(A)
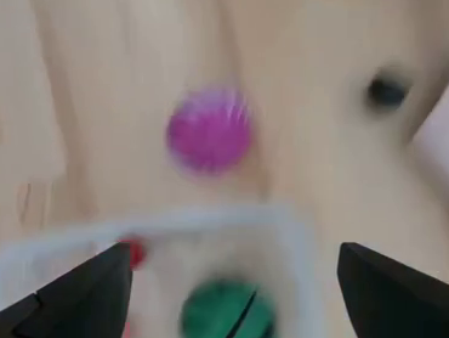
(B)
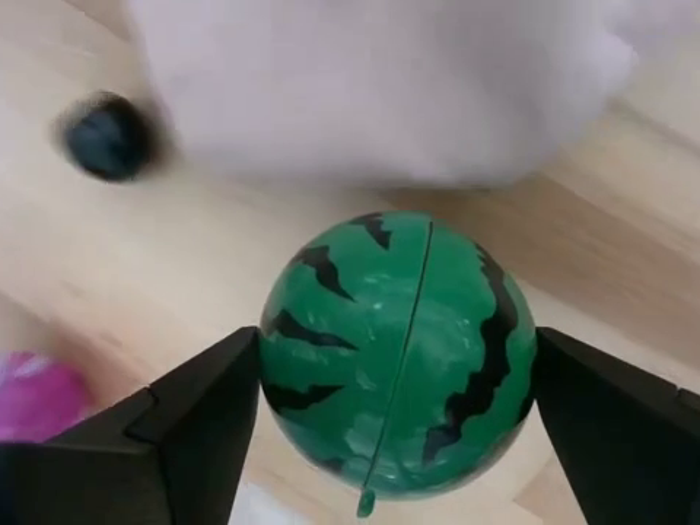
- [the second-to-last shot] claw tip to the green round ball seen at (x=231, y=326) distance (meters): 0.121
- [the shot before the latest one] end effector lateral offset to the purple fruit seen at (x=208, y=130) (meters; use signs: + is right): -0.008
